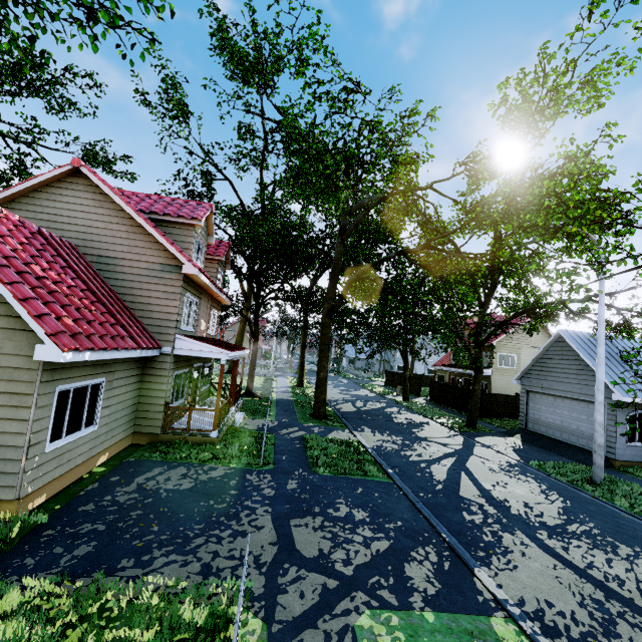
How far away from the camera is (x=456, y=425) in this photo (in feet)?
68.2

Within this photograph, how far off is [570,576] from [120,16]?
13.1 metres

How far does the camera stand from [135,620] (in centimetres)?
411

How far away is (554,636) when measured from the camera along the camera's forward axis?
16.6 ft

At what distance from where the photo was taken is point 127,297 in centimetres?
1145

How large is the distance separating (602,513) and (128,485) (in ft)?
45.1

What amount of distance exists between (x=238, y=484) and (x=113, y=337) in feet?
17.1

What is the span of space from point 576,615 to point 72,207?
17128 millimetres

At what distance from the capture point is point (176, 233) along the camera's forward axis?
12.3 metres

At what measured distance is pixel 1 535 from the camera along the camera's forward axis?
554cm

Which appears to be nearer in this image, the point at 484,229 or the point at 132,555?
the point at 132,555

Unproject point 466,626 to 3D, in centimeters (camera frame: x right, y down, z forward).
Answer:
(228, 476, 500)

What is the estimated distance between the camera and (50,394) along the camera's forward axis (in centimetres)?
676

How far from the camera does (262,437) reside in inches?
530

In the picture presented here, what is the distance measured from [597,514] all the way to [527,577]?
553 centimetres

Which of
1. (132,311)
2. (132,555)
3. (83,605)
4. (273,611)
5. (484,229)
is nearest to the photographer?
(83,605)

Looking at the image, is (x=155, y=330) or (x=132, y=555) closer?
(x=132, y=555)

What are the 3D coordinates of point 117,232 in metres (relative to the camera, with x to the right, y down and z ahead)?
(-7.32, -3.20, 11.57)

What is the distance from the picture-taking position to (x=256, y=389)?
27438 mm

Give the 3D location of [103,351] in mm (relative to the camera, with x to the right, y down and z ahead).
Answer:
(-5225, 736, 7723)

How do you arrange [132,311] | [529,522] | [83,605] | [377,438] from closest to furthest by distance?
[83,605]
[529,522]
[132,311]
[377,438]

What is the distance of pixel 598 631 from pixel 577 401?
49.1ft

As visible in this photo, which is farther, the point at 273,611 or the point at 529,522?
the point at 529,522
